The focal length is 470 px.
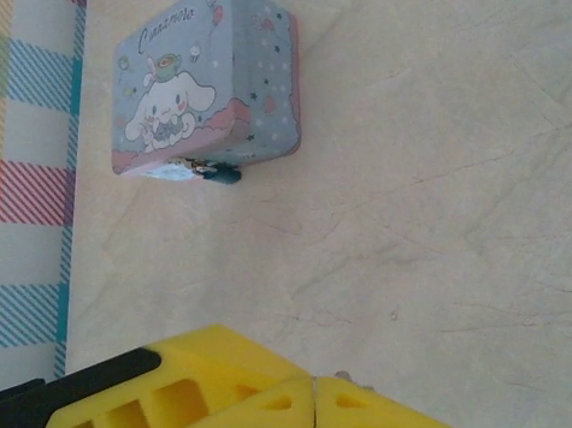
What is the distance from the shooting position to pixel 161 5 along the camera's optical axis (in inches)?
21.99

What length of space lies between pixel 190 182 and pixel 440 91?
0.898ft

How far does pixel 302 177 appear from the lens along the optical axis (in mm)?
387

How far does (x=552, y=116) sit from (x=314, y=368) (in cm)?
24.0

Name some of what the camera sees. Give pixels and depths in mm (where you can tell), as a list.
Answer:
- key (342, 375)
- padlock (222, 174): 427 mm

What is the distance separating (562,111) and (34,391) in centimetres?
27.7

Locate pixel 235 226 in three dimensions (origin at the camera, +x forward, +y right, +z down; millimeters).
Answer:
(439, -46, 12)

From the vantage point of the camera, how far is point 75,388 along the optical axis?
108 millimetres

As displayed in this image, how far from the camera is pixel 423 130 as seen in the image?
31.6cm

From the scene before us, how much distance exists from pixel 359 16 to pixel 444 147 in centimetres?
13.0

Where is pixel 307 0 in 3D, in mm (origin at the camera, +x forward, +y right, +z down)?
(398, 18, -179)

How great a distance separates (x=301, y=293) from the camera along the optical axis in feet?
1.241

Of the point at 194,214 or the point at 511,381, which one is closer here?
the point at 511,381

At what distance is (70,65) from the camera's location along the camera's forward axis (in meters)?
0.752

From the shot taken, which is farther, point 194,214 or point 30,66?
point 30,66

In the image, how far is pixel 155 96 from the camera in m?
0.408

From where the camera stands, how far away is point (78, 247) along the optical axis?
65.9cm

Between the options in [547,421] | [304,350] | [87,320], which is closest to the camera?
[547,421]
